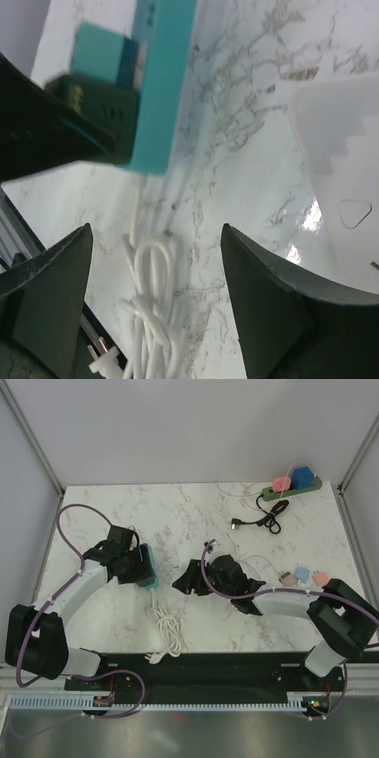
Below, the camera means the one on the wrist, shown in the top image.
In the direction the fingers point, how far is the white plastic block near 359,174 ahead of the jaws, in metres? 0.022 metres or so.
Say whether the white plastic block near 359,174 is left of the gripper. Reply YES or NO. NO
